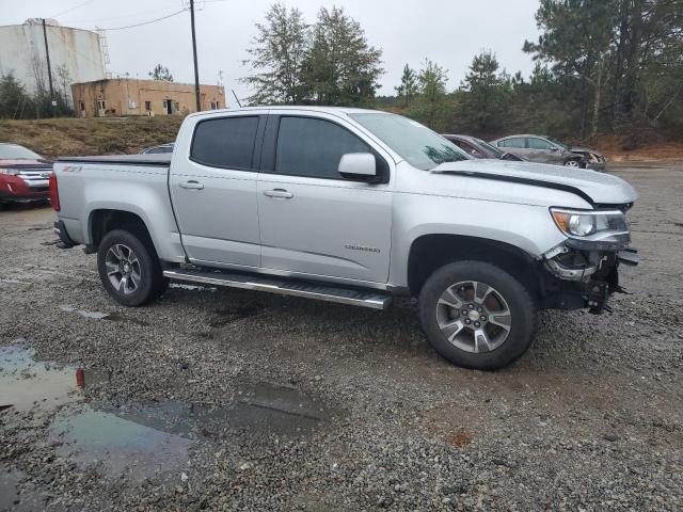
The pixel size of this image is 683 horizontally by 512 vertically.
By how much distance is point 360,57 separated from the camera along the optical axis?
3822cm

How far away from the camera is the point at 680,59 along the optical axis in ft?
101

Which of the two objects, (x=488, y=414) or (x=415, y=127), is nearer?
(x=488, y=414)

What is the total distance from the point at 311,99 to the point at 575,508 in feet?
126

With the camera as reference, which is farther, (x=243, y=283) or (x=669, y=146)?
(x=669, y=146)

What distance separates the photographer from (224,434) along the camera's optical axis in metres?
3.21

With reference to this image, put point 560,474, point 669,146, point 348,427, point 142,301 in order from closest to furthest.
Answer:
point 560,474, point 348,427, point 142,301, point 669,146

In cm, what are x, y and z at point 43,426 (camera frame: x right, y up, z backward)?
(-190, -108, -336)

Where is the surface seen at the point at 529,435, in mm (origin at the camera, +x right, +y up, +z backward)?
(1113, -1062, -3117)

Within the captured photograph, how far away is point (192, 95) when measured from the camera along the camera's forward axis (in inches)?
2264

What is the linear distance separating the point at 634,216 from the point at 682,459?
8.94m

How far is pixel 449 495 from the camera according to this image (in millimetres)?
2627

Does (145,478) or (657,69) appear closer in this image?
(145,478)

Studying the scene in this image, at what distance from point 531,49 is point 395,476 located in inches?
1487

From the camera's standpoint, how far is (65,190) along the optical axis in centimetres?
567

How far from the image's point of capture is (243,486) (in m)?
2.72

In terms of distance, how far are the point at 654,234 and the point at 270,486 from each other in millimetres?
8296

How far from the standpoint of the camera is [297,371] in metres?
4.04

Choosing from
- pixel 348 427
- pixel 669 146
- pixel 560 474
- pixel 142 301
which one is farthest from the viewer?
pixel 669 146

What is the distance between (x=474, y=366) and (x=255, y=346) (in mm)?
1826

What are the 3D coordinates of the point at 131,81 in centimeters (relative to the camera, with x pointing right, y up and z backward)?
(-2058, 1712, -5178)

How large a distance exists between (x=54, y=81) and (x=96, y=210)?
59.1m

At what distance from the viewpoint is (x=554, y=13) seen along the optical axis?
108ft
